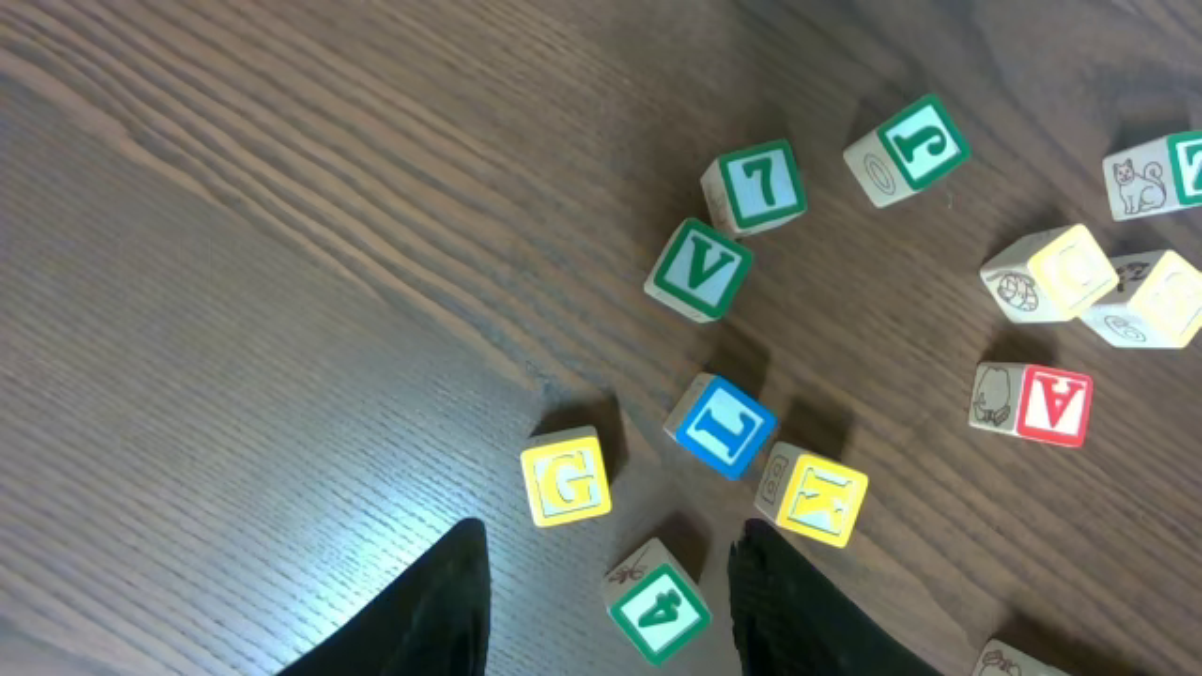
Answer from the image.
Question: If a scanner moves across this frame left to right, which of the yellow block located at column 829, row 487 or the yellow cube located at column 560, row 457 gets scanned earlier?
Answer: the yellow cube

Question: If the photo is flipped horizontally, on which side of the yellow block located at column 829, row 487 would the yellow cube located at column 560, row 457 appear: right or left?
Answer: right

